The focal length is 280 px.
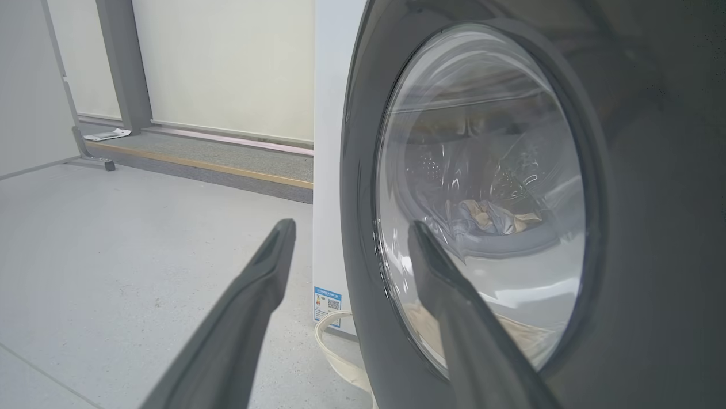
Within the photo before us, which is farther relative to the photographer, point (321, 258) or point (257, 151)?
point (257, 151)

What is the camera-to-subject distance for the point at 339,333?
683mm

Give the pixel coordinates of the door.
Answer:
(626, 198)

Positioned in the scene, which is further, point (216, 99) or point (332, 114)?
point (216, 99)

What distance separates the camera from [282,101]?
4.859 feet

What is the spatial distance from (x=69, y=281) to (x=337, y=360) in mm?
881

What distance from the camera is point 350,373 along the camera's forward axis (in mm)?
422

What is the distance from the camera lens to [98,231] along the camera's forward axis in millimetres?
1005

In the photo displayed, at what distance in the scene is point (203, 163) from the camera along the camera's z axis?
4.703ft

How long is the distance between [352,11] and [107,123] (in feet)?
7.141

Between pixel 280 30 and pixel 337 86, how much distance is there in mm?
1161

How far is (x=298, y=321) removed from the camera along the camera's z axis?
0.726 m

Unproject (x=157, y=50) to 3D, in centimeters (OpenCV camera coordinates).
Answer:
(-119.4, -89.0, 156.1)

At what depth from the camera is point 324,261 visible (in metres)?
0.600

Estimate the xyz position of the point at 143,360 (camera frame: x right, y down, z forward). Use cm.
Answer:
(-47.9, 34.1, 60.1)

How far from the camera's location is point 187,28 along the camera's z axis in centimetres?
143.4

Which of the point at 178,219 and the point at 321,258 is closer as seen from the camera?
the point at 321,258

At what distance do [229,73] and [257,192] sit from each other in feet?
2.237
